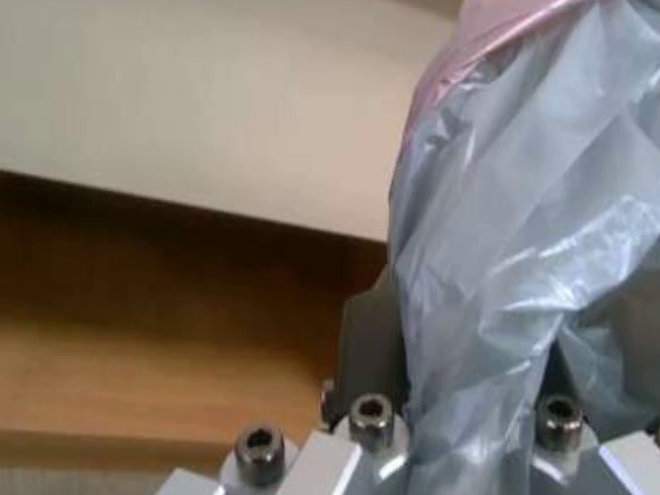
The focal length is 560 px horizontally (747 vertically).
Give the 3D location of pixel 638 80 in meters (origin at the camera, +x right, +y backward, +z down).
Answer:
(0.063, -0.109, -0.026)

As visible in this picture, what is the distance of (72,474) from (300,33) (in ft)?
1.316

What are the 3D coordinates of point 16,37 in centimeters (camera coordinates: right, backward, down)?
(-15.5, -29.5, -7.8)

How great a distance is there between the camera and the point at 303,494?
0.080 metres

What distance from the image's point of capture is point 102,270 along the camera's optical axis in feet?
1.924

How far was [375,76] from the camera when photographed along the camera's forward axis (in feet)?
1.060

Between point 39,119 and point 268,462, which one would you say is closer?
point 268,462

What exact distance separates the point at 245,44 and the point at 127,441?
0.317 meters

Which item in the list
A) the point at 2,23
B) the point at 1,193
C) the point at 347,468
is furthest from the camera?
the point at 1,193

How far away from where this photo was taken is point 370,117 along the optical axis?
0.340m

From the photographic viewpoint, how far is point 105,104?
321 mm

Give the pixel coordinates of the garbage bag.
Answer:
(578, 183)

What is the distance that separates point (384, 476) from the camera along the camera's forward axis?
0.097 meters

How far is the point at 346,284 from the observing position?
675mm

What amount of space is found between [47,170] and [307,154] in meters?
0.151

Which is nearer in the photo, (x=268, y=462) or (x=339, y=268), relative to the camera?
(x=268, y=462)

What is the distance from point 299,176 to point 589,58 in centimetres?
26.1

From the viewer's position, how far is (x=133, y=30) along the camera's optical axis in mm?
298
